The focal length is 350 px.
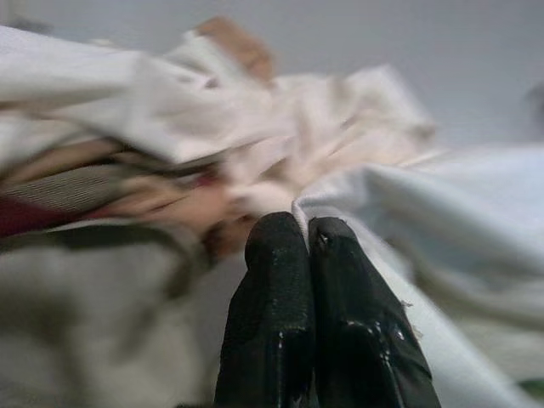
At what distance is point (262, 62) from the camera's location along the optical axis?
31.1 centimetres

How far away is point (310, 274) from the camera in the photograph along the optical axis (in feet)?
0.237

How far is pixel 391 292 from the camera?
0.069 meters

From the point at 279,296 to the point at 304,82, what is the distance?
26.9 cm

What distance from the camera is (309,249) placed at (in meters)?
0.083

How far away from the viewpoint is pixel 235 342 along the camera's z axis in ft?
0.196

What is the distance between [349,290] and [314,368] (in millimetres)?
15

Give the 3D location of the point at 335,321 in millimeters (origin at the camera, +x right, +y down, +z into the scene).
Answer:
(11, 21, 62)

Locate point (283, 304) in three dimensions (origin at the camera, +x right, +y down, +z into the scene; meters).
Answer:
(0.001, 0.018, 0.061)

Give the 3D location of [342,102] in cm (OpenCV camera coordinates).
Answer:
(5.6, -8.4, 28.8)

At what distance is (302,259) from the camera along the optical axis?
73 millimetres

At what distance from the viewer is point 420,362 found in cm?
5.9

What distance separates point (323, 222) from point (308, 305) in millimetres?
27

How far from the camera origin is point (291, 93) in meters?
0.285

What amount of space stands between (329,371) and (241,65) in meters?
0.283

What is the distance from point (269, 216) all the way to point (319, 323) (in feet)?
0.114

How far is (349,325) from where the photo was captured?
0.197ft

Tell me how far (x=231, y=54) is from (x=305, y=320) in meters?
0.288
